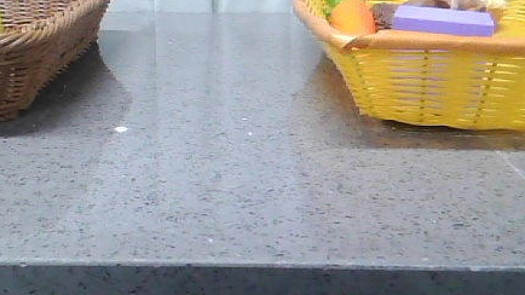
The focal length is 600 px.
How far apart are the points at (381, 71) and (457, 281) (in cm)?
14.1
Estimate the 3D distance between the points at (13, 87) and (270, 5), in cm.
53.1
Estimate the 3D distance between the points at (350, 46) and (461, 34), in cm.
8.9
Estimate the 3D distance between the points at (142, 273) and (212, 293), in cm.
3.1
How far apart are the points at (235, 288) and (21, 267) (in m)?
0.092
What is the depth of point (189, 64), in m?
0.860
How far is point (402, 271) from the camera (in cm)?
25.1
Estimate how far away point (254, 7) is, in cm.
84.0
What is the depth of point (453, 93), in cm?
35.4
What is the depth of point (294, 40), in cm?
85.9
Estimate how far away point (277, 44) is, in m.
0.871
